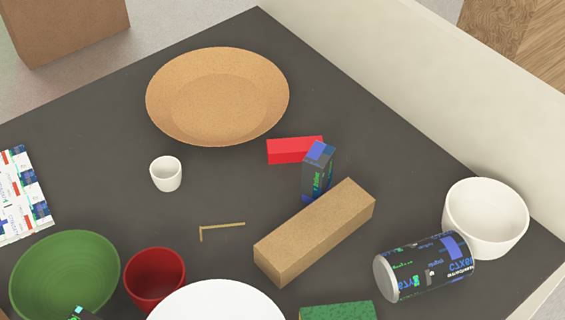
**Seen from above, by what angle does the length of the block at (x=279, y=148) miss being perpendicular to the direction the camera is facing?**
7°

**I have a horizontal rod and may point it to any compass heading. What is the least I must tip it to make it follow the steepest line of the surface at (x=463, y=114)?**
90°

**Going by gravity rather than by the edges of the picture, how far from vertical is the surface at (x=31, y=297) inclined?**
44°

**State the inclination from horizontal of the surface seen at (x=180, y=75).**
39°

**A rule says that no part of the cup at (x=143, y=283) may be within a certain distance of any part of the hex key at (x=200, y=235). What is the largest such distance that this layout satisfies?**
0.062 m

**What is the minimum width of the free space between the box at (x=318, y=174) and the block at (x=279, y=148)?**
0.039 m

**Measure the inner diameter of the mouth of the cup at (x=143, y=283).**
0.073 m

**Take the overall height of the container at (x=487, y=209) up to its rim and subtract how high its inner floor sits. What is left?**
0.046 m

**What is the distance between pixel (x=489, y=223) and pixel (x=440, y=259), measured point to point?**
0.153 m

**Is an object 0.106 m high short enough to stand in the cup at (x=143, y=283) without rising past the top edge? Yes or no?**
no

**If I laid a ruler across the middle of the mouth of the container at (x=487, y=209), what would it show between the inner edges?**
0.110 m

